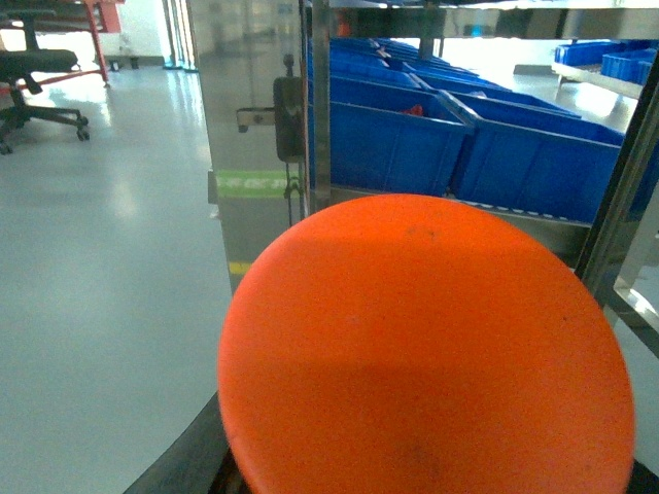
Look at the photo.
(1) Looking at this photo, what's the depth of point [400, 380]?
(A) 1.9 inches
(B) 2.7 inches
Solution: (B)
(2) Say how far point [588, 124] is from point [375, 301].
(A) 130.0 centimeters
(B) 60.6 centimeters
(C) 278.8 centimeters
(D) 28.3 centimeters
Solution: (A)
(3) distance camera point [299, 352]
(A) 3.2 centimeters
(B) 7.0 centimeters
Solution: (B)
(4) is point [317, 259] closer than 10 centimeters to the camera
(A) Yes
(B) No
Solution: (A)
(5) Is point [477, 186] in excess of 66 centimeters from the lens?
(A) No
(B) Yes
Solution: (B)
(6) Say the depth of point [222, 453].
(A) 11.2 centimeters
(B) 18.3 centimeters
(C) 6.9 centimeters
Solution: (C)
